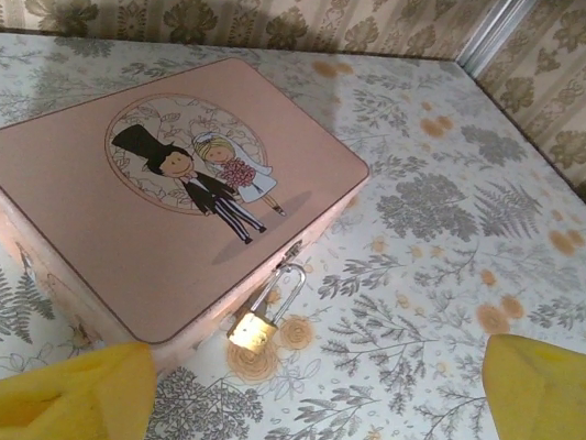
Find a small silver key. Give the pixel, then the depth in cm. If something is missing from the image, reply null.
null
I want to know how far the pink box at column 120, row 215 is from the camera. Give it in cm. If something is missing from the image, reply null.
26.7 centimetres.
Of the two, the padlock and the spot at pixel column 6, row 11, which one is farther back? If something is missing from the image, reply null.
The spot at pixel column 6, row 11.
Could you figure out which of the spot at pixel column 349, row 420 and the table at column 450, row 271 is farther away? If something is missing from the image, reply null.
The table at column 450, row 271.
